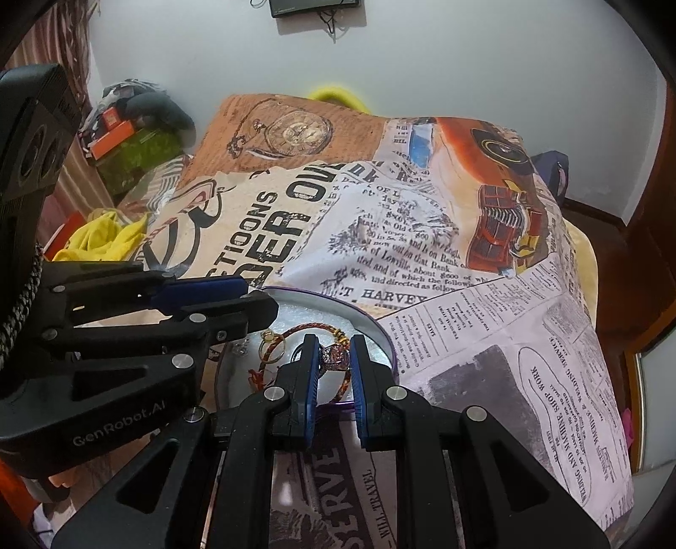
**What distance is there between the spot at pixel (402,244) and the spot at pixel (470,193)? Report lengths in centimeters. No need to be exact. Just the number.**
22

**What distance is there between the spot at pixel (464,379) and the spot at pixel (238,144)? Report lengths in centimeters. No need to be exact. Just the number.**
52

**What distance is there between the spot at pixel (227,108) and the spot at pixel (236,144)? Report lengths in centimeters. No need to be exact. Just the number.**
16

